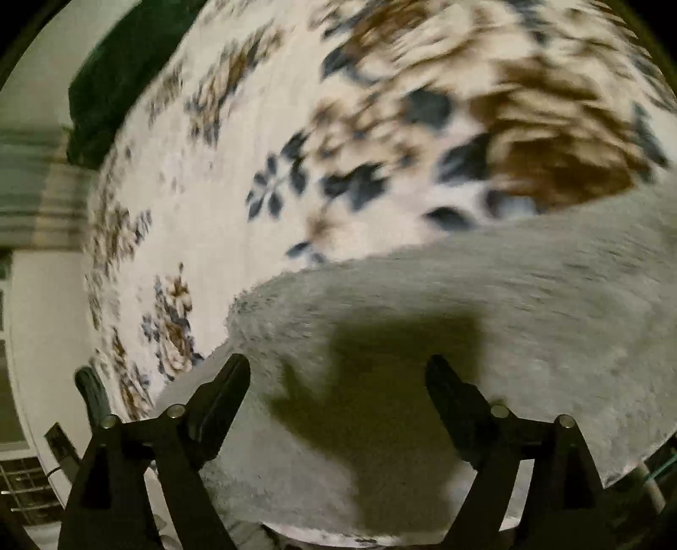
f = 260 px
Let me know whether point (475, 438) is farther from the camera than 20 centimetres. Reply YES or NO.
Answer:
NO
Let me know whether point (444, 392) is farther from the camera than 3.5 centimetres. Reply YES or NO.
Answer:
YES
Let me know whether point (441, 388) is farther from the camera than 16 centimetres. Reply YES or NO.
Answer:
NO
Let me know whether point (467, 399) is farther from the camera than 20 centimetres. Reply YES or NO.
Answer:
NO
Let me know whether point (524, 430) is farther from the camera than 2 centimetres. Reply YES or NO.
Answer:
YES
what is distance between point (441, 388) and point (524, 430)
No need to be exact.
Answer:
about 4 centimetres
